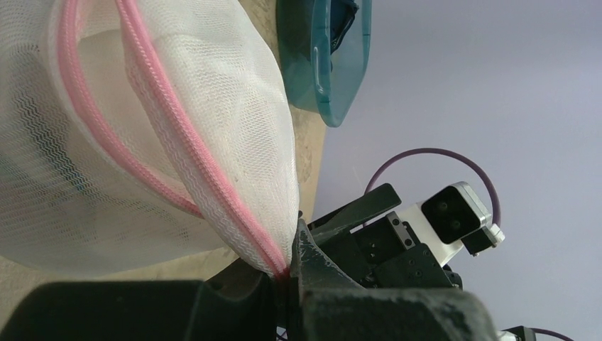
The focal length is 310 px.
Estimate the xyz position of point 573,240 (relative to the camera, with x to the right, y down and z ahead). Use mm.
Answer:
(570, 142, 641)

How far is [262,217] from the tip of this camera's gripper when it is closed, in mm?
63

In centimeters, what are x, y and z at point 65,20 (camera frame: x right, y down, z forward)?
(-6.2, -3.9, 7.8)

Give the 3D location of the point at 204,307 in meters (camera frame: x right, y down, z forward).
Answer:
(-0.013, 0.017, 0.038)

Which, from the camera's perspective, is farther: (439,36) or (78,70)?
(439,36)

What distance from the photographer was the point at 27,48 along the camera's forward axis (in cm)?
8.0

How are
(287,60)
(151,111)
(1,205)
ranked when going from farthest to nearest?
1. (287,60)
2. (1,205)
3. (151,111)

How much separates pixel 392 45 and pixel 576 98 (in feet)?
1.381

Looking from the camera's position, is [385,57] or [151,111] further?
[385,57]

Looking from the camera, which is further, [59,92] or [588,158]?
[588,158]

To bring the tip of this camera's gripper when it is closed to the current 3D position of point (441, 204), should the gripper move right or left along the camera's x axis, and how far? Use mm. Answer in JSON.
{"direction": "right", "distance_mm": 127}

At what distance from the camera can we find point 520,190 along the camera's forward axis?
0.677m

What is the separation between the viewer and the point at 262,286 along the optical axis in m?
0.073

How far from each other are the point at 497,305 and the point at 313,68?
25.87 inches

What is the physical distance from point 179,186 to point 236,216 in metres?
0.022

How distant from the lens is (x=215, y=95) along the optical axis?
3.30 inches

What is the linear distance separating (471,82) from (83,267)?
815mm

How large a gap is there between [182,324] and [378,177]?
758 millimetres

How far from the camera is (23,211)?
94 millimetres

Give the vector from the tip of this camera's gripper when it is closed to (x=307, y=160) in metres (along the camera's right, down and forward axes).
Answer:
(0.012, -0.052, 0.514)

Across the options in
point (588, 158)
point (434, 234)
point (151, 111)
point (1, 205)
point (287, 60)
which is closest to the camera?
point (151, 111)

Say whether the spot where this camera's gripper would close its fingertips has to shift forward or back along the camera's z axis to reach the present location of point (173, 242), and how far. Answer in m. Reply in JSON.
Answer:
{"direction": "back", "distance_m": 0.037}

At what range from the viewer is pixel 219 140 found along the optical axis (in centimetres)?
8.0

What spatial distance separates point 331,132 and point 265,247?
737 millimetres

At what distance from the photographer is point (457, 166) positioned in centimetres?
71.6

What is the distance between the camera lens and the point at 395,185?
0.750 m

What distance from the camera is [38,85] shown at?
0.082 m
